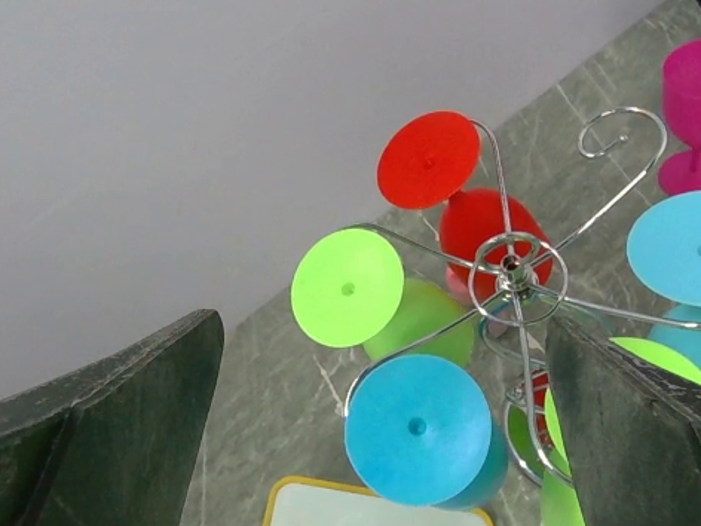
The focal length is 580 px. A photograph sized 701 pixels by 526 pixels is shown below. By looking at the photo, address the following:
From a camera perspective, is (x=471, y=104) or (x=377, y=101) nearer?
(x=377, y=101)

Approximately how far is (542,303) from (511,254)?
0.042 metres

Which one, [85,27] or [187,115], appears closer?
[85,27]

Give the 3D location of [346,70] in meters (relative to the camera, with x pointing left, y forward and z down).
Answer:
(0.004, 0.649, -0.215)

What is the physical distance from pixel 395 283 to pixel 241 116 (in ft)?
1.176

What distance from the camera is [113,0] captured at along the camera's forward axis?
0.502 metres

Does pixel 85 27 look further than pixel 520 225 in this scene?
Yes

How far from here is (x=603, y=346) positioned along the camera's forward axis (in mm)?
115

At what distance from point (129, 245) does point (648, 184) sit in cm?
60.9

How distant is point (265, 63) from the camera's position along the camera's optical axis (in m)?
0.601

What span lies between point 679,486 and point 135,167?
1.997ft

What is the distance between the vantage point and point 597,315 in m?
0.619

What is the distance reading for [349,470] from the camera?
654 mm

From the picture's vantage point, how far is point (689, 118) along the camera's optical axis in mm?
548

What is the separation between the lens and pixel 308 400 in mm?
720

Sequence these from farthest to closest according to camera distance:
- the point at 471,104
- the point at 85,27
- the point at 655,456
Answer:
the point at 471,104
the point at 85,27
the point at 655,456

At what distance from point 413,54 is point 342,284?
1.358 ft

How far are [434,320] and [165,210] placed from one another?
383 millimetres

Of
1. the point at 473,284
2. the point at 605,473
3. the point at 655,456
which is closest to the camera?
the point at 655,456

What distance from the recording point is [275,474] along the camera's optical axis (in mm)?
689

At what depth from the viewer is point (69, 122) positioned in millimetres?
551

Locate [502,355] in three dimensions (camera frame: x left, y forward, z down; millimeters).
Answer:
(-170, 639, 103)

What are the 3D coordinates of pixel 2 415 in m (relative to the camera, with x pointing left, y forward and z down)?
(0.050, 0.087, 0.022)
